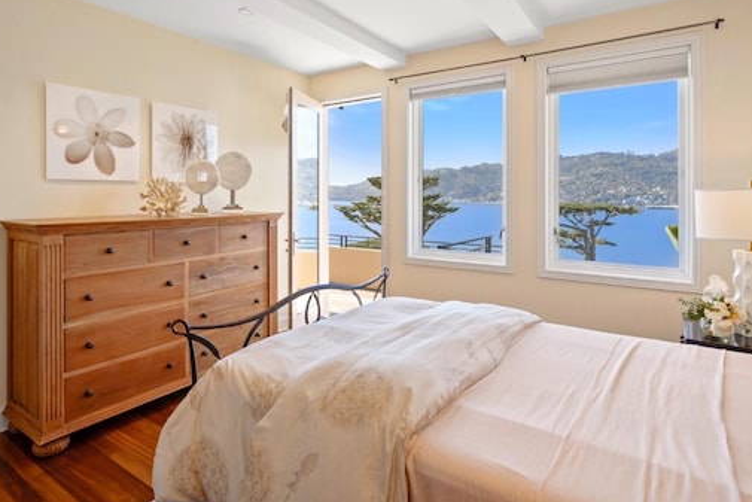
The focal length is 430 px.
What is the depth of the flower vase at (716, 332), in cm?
219.9
